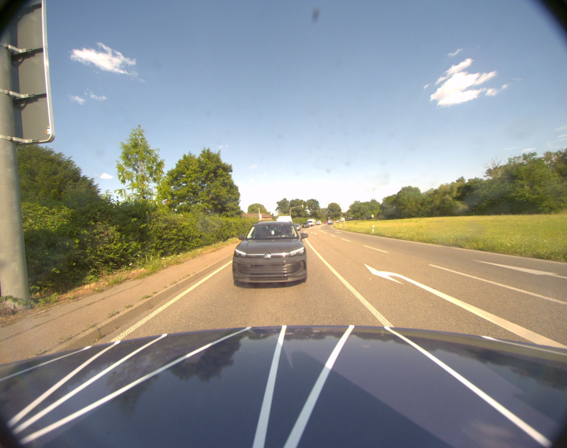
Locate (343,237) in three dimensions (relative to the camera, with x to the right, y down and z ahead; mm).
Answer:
(6047, 1150, 20496)

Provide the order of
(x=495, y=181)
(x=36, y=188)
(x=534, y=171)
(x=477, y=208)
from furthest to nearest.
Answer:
(x=477, y=208) > (x=495, y=181) > (x=534, y=171) > (x=36, y=188)

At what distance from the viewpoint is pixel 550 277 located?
518cm

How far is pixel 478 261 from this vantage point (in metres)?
7.33

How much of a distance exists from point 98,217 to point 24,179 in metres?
10.1

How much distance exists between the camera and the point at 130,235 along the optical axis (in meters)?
6.74

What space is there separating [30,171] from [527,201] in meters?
71.1

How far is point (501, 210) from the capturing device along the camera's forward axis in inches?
1864

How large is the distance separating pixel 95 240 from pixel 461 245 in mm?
15023

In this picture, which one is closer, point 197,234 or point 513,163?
point 197,234

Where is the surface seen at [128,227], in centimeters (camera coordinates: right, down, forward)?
(-536, 6, 686)

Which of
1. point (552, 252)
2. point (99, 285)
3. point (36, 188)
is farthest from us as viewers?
point (36, 188)

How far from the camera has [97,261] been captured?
5.55 metres

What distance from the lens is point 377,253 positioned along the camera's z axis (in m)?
9.89

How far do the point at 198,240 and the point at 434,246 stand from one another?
14.1m

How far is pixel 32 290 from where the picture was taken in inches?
166

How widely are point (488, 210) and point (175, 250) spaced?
71166 mm

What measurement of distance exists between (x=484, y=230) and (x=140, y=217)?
75.4ft

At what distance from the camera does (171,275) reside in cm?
643

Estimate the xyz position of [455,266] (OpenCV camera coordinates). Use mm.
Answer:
(5694, 1344, 6643)

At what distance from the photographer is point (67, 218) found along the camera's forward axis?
16.7 feet

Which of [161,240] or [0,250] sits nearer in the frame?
[0,250]

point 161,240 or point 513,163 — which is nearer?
point 161,240
